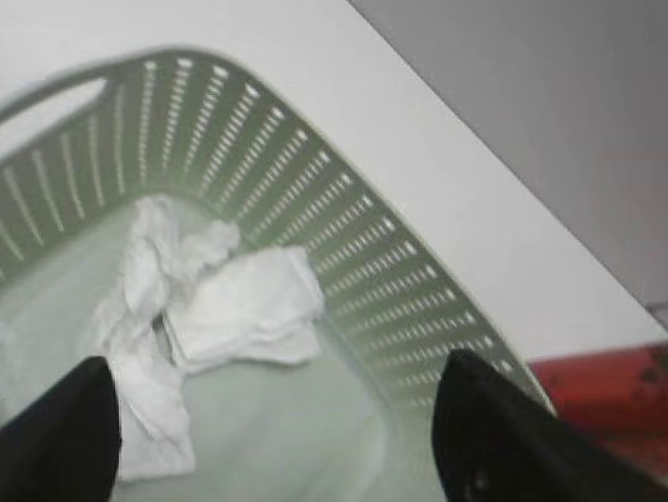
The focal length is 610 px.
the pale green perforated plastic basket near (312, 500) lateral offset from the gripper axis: right 1.9 cm
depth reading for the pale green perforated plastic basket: 33.8 cm
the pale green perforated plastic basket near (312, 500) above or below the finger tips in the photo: below
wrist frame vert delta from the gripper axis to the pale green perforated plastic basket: down 17.8 cm
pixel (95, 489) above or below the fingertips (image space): below
